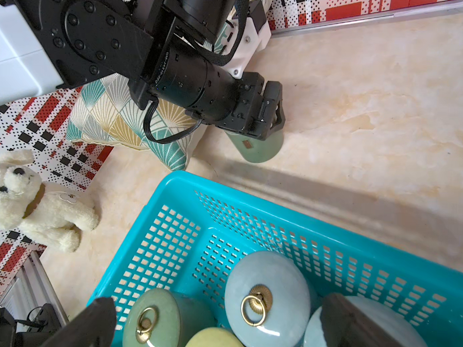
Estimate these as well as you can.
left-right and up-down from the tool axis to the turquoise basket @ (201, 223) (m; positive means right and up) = [-0.025, -0.125]
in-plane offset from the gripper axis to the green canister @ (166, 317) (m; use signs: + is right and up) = [-0.054, -0.136]
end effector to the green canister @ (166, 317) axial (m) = 0.093
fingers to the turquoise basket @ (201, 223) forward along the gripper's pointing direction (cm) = 23.9
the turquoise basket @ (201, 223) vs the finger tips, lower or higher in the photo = higher
